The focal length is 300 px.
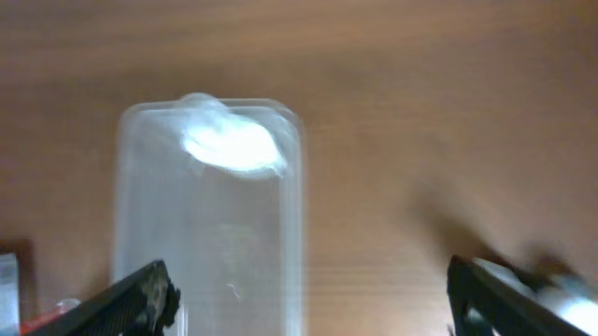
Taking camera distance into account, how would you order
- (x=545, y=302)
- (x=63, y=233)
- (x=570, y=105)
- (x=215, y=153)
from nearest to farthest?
(x=215, y=153) < (x=545, y=302) < (x=570, y=105) < (x=63, y=233)

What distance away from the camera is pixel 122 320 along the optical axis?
0.071m

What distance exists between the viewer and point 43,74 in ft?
1.162

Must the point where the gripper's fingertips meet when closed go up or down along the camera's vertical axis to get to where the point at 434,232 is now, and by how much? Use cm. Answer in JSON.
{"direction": "down", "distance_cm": 3.1}

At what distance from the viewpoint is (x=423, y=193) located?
12.13 inches

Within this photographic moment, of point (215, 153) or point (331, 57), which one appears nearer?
point (215, 153)

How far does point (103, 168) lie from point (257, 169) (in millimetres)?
175

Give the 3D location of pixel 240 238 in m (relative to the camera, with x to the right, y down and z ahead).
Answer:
(-0.058, 0.075, 0.316)

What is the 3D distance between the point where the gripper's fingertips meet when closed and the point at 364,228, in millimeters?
226

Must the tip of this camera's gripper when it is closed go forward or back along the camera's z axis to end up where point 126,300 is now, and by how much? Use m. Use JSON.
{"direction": "back", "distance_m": 0.022}

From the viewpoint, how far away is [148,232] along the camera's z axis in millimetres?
324

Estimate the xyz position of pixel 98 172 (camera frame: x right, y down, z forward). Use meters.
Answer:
(-0.221, 0.006, 0.336)

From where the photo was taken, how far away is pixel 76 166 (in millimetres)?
338

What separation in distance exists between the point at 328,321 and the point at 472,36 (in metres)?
0.335

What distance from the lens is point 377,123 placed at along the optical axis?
32.0 centimetres

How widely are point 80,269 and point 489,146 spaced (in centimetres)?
45.1

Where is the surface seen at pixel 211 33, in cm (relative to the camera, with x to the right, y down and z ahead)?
(-9.7, -15.3, 34.5)

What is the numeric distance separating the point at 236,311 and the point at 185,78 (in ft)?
0.844

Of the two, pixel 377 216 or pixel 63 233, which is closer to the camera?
pixel 377 216

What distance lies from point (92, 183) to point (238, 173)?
16.7 cm

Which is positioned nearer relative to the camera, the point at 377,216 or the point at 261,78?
the point at 377,216

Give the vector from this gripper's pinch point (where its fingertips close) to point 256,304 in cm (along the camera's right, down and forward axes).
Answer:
(-4.0, 10.5, 21.2)

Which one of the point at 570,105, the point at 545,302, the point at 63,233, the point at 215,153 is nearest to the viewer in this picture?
the point at 215,153

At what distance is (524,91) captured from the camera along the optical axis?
0.313 m

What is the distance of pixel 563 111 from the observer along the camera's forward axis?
1.009ft

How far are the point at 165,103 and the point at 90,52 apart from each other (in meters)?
0.116

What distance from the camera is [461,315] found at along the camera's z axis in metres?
0.086
